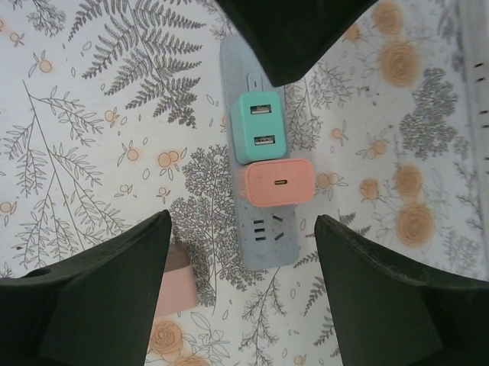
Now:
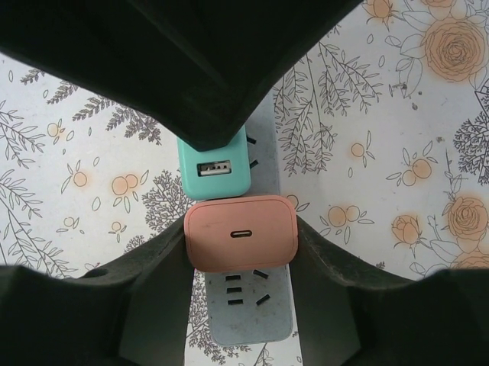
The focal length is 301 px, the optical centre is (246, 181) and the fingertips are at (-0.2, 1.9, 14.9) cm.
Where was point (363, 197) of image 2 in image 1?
[340, 167]
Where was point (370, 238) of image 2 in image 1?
[345, 196]
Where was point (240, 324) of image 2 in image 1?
[264, 254]
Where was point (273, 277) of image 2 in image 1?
[286, 220]
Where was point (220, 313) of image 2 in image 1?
[250, 247]
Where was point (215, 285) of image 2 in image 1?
[246, 227]
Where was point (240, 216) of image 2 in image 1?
[280, 171]
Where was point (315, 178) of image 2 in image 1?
[308, 153]
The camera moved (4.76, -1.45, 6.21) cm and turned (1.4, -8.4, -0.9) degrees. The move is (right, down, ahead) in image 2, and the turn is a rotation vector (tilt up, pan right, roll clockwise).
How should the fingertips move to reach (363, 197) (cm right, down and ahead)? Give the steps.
Same point in image 1: (340, 167)
Lens distortion: small
Corrected for the turn = (340, 167) rotated by (-1.4, 8.4, 0.9) degrees = (391, 176)
Parallax in x = 391 − 363 = 28 px
Pixels from centre = 391 − 246 = 145 px
Depth = (focal length × move right − pixels from centre × move ahead) ÷ parallax = (301 × 4.76 − 145 × 6.21) ÷ 28 = (1432.76 − 900.45) ÷ 28 = 532.31 ÷ 28 = 19.0 cm
Right of the camera = (x − centre x) × depth ÷ focal length = (363 − 246) × 19.0 ÷ 301 = 7.4 cm
Down from the camera = (y − centre y) × depth ÷ focal length = (197 − 181) × 19.0 ÷ 301 = 1.0 cm
Offset = (right, down, depth) − fingertips = (7.4, 1.0, 19.0) − (-0.2, 1.9, 14.9) = (7.6, -0.9, 4.1) cm
Between the fingers? no
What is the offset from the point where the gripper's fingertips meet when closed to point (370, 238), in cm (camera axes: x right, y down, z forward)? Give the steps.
Same point in image 1: (345, 196)
Lens distortion: small
Corrected for the turn = (345, 196) rotated by (-1.4, 8.4, 0.9) degrees = (397, 207)
Parallax in y = 207 − 238 = -31 px
Pixels from centre = 207 − 181 = 26 px
Depth = (focal length × move down − pixels from centre × move ahead) ÷ parallax = (301 × (-1.45) − 26 × 6.21) ÷ (-31) = (-436.45 − 161.46) ÷ (-31) = -597.91 ÷ (-31) = 19.3 cm
Right of the camera = (x − centre x) × depth ÷ focal length = (370 − 246) × 19.3 ÷ 301 = 8.0 cm
Down from the camera = (y − centre y) × depth ÷ focal length = (238 − 181) × 19.3 ÷ 301 = 3.7 cm
Offset = (right, down, depth) − fingertips = (8.0, 3.7, 19.3) − (-0.2, 1.9, 14.9) = (8.2, 1.8, 4.4) cm
Between the fingers? no
